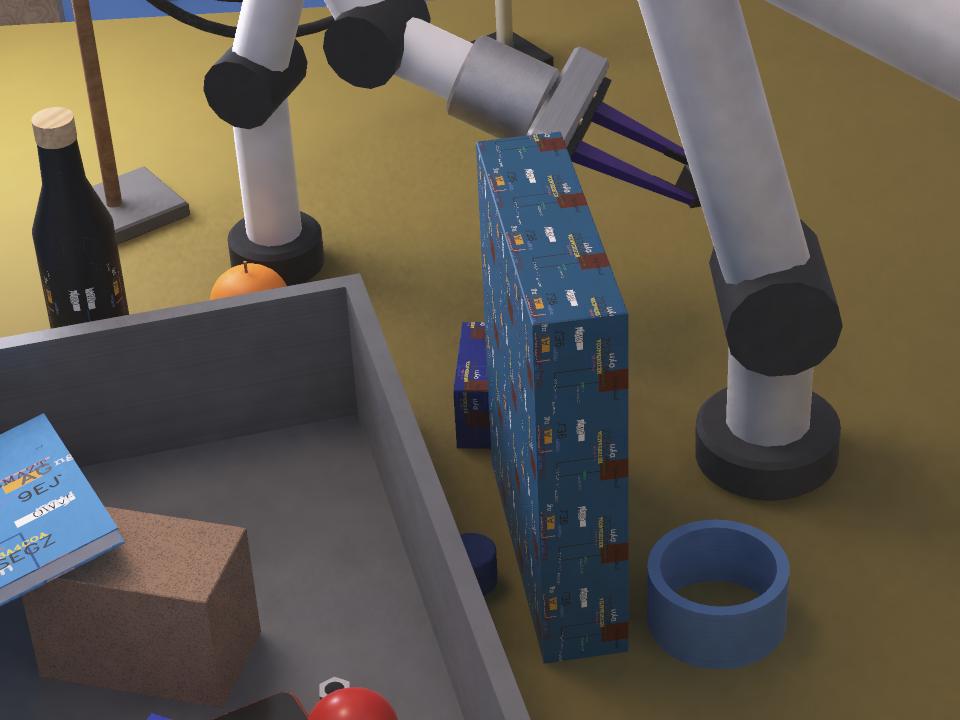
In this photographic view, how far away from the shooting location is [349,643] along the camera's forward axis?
1.438m

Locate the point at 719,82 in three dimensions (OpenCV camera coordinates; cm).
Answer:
(14.9, -17.3, 135.5)

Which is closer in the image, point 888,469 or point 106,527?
point 106,527

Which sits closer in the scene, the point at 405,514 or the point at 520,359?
the point at 520,359

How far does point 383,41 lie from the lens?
156.8cm

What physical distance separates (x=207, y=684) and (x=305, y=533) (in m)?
0.174

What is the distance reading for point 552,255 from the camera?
4.297 ft

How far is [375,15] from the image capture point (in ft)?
5.151

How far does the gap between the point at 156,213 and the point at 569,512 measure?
0.639 metres

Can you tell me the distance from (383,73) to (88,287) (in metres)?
0.269

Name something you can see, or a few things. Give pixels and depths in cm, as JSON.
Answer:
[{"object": "bottle", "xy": [73, 231], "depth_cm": 158.1}, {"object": "box", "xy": [152, 612], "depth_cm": 135.7}]

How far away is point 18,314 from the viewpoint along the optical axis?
1.761m

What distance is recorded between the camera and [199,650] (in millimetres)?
1367

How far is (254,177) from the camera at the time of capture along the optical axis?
1.725 m

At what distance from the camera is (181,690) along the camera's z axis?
1395mm

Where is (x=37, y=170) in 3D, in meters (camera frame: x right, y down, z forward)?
(-0.394, -0.169, 1.938)

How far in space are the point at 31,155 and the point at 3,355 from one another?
477 mm

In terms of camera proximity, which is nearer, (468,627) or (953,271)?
(468,627)
